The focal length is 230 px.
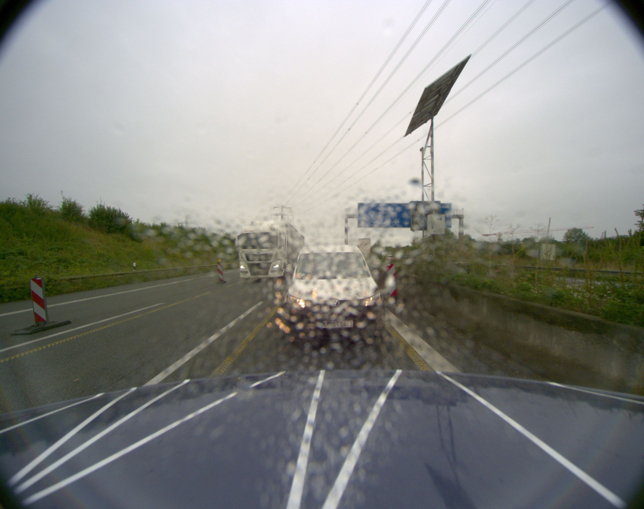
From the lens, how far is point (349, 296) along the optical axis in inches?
153

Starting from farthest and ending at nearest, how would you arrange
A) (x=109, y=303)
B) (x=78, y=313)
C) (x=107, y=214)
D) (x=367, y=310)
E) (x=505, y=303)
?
(x=107, y=214) > (x=109, y=303) > (x=78, y=313) > (x=505, y=303) > (x=367, y=310)

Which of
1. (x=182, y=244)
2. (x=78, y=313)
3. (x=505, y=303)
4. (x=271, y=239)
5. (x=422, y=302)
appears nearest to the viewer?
(x=505, y=303)

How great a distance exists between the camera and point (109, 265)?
17540 mm

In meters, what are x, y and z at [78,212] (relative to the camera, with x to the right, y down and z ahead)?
(-23.41, -4.24, 21.64)

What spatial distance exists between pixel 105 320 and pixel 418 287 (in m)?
8.90

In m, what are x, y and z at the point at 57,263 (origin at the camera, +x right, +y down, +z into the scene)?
(-16.97, 0.41, 14.45)

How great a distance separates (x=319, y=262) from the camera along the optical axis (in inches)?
199

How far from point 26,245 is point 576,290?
25.3 m

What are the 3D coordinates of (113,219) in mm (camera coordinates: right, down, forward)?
(-22623, -4079, 24346)

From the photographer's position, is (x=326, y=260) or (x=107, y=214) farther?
(x=107, y=214)

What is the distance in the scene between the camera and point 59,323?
6153 millimetres

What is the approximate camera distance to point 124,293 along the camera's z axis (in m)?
11.2

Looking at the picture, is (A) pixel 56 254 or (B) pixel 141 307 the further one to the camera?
(A) pixel 56 254

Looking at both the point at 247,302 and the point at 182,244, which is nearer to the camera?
the point at 247,302

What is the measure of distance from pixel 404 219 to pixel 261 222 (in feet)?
98.1

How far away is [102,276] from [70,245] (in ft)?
28.2

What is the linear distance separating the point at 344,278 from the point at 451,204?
40.4 metres

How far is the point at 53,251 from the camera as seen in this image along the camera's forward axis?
16.1 metres

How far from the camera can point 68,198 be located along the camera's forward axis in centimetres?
2110

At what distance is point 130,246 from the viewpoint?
23.8m

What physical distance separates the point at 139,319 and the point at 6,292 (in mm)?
7739

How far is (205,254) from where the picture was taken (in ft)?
120
